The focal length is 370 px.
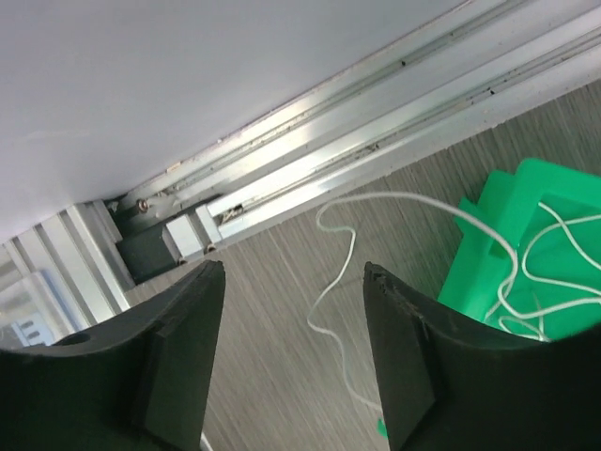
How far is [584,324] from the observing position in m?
0.21

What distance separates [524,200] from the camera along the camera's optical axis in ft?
0.44

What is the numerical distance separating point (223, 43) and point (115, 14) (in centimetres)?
4.8

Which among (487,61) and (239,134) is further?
(239,134)

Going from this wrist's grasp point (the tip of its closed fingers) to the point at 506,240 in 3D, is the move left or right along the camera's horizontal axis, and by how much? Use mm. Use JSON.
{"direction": "right", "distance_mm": 81}

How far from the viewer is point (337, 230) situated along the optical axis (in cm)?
23.7

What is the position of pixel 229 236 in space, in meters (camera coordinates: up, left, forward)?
(-0.006, 0.053, 0.270)

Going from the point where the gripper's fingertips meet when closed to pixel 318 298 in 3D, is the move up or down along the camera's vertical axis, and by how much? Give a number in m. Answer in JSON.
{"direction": "down", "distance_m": 0.030}

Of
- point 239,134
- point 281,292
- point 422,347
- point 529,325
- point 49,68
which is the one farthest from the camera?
point 239,134

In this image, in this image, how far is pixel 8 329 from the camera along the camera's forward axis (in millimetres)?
331

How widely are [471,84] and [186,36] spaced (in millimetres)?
167

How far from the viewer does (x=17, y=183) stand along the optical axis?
182mm

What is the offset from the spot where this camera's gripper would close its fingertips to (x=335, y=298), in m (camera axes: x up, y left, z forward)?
(-0.029, -0.026, 0.099)

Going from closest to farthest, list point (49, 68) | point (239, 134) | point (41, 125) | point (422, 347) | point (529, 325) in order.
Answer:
point (422, 347)
point (49, 68)
point (41, 125)
point (529, 325)
point (239, 134)

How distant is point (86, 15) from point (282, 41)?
8.6cm

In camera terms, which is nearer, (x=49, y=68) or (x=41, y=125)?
(x=49, y=68)

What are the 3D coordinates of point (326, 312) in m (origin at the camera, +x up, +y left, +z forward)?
(-0.058, -0.017, 0.252)

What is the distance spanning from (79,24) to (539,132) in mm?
211

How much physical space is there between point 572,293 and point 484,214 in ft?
0.26

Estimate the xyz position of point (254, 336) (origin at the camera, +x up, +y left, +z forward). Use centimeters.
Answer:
(-8.0, 3.4, 27.1)

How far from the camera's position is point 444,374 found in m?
0.07

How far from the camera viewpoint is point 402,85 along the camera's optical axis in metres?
0.24

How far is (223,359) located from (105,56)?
23.1 centimetres

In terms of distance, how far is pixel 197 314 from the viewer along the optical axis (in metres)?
0.11

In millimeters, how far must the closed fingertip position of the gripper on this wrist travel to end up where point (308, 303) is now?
111

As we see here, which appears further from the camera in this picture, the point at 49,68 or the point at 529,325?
the point at 529,325

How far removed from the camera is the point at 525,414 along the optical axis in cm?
5.1
